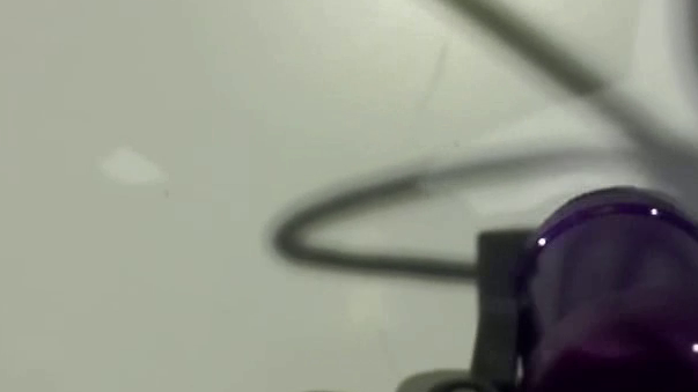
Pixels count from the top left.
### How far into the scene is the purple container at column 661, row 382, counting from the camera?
Somewhere near 12.0 centimetres.

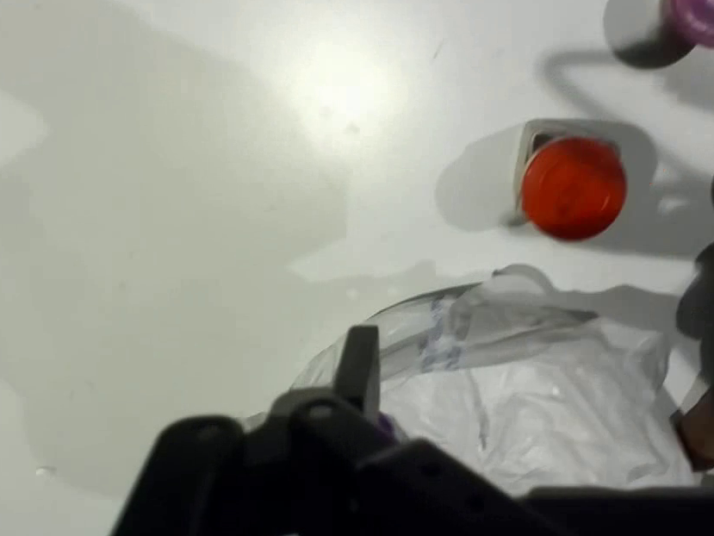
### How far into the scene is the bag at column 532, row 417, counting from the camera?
Somewhere near 39.2 centimetres.

